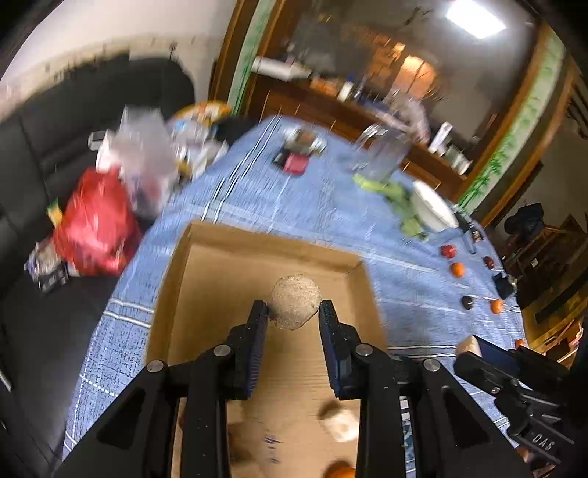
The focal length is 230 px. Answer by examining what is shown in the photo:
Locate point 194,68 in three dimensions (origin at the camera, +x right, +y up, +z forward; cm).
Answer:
(-60.8, 111.1, 96.8)

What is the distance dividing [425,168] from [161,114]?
1.267 m

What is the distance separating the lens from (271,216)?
0.298m

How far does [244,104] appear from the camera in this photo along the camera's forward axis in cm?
107.3

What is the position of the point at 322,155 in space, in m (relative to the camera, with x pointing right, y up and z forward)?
(0.069, 0.218, 0.502)

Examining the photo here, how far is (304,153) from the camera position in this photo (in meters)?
0.377

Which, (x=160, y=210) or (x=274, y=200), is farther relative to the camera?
(x=160, y=210)

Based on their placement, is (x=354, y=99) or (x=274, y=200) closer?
(x=274, y=200)

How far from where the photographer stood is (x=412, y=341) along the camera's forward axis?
0.255 meters

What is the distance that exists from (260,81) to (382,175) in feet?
3.059

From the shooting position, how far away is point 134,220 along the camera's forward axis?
522 millimetres

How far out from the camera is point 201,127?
774mm

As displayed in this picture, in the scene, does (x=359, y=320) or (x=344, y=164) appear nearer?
(x=359, y=320)

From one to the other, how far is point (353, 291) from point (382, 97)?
1.114 meters

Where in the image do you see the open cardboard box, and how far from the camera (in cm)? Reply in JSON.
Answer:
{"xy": [257, 253], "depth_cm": 24.1}

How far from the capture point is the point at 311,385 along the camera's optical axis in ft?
0.593

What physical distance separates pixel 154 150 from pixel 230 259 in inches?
19.59

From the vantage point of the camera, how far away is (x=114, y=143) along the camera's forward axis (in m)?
0.413
